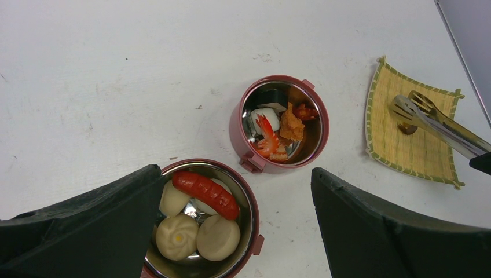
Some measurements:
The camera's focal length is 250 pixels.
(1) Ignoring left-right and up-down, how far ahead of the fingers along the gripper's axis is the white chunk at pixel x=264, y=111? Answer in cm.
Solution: about 21.0 cm
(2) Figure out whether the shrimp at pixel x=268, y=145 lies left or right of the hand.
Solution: right
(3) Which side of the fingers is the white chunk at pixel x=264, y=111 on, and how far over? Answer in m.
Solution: right: 0.036 m
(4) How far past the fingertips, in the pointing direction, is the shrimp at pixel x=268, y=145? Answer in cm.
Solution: about 16.3 cm
